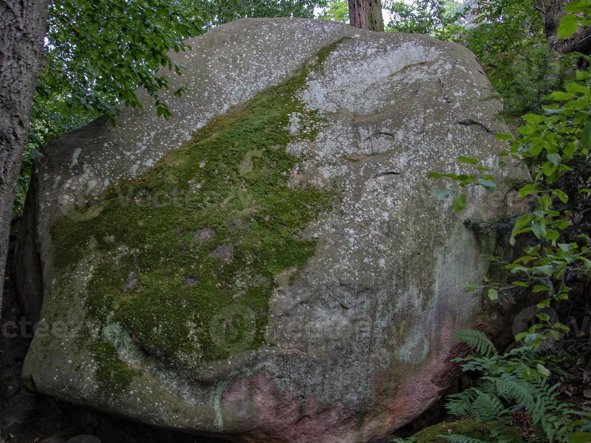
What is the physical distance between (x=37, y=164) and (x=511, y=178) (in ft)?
12.9

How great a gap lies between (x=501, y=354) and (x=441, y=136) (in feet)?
5.99

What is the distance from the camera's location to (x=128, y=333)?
12.3ft

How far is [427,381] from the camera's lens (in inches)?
159

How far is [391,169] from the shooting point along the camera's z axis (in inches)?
175

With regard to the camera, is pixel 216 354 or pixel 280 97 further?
pixel 280 97

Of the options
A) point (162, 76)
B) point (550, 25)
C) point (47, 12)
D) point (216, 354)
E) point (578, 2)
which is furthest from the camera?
point (550, 25)

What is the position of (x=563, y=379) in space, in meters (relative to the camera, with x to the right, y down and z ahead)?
(1.78, 1.05, 3.71)

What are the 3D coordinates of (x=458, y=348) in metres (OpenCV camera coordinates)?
(1.21, 0.95, 4.13)

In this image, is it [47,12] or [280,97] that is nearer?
[47,12]

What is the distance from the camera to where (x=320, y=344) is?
12.5ft

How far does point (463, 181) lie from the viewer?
2.63 metres

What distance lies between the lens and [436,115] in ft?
15.4

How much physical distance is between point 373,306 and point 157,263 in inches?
63.6

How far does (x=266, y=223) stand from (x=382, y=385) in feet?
4.77

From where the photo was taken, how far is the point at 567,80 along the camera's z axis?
429 centimetres

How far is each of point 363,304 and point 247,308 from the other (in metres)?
0.83

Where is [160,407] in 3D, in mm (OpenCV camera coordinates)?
(-898, 1236, 3594)

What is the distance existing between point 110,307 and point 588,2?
3.35m

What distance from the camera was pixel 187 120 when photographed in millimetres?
4781

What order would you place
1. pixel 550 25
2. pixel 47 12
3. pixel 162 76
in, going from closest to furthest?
pixel 47 12 → pixel 162 76 → pixel 550 25

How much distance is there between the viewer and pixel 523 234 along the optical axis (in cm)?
442

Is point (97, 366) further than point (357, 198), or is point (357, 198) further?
point (357, 198)
